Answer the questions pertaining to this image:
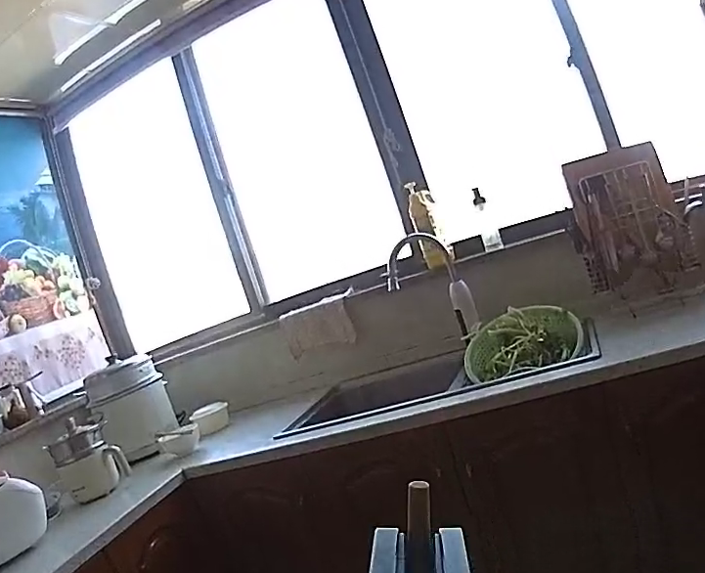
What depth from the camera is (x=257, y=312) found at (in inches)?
84.75

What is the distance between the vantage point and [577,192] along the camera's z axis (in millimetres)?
1463

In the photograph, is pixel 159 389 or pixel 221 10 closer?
pixel 159 389

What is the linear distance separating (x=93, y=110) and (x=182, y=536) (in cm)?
180.7

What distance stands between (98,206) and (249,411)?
1140 millimetres

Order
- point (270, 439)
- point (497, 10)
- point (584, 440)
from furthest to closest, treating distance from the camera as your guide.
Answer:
point (497, 10), point (270, 439), point (584, 440)

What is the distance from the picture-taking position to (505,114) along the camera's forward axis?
1.820m

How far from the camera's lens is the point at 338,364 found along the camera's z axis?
187.5 cm

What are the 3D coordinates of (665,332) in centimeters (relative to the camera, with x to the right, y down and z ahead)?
(66.8, 8.2, 116.8)

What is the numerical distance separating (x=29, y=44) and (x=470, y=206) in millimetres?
1666

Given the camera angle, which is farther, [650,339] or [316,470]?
[316,470]

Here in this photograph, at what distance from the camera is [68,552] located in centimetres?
108.5

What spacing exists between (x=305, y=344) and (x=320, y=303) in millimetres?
143

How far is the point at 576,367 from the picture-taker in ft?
3.814

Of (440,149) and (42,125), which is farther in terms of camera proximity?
(42,125)

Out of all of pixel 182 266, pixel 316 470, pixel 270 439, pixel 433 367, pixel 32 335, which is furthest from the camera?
pixel 182 266

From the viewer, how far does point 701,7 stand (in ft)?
4.549

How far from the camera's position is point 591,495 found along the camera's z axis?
114.8cm

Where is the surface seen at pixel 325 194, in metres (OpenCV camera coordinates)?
(-0.096, -0.319, 2.064)

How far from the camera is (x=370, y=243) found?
6.661 feet

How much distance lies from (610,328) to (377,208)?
91.6 cm

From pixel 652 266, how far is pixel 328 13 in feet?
4.509

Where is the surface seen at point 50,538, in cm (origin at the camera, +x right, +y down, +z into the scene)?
(-74.2, 56.5, 122.3)
